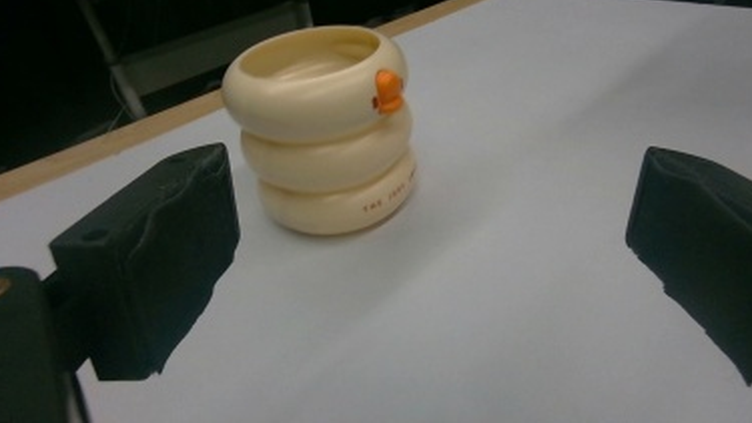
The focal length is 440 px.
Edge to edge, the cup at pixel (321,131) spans 9.5 cm.
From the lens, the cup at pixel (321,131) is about 21.6 cm away.
